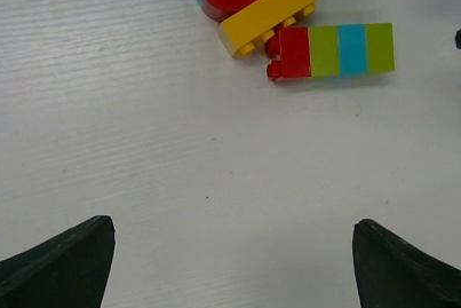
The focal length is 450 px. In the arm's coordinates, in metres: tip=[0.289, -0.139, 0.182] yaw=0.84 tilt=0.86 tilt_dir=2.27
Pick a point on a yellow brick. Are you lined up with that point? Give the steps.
Yellow brick: pixel (244, 31)
Going straight down, the gripper lands at: (199, 192)
Offset right in the picture ≈ 0.025 m
Offset up in the picture ≈ 0.103 m
Picture right, in the arm's axes = (cos(yaw), sin(yaw)) = (cos(0.84), sin(0.84)) = (0.667, 0.745)
Picture up, in the arm's axes = (-sin(yaw), cos(yaw)) = (-0.745, 0.667)
Move = offset right × picture right + offset up × picture up = 0.025 × (0.667, 0.745) + 0.103 × (-0.745, 0.667) = (-0.060, 0.087) m
Target = tip + move = (0.289, -0.139) + (-0.060, 0.087) = (0.229, -0.052) m
Length of the move = √((-0.060)² + 0.087²) = 0.106 m
Lined up (within 0.02 m)? 0.106 ≥ 0.02, so no
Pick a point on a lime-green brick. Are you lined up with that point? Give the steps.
Lime-green brick: pixel (381, 54)
Going straight down, the gripper lands at: (199, 192)
Offset right in the picture ≈ 0.115 m
Offset up in the picture ≈ 0.092 m
Picture right, in the arm's axes = (cos(yaw), sin(yaw)) = (cos(0.84), sin(0.84)) = (0.667, 0.745)
Picture up, in the arm's axes = (-sin(yaw), cos(yaw)) = (-0.745, 0.667)
Move = offset right × picture right + offset up × picture up = 0.115 × (0.667, 0.745) + 0.092 × (-0.745, 0.667) = (0.008, 0.147) m
Target = tip + move = (0.289, -0.139) + (0.008, 0.147) = (0.297, 0.008) m
Length of the move = √(0.008² + 0.147²) = 0.147 m
Lined up (within 0.02 m)? 0.147 ≥ 0.02, so no
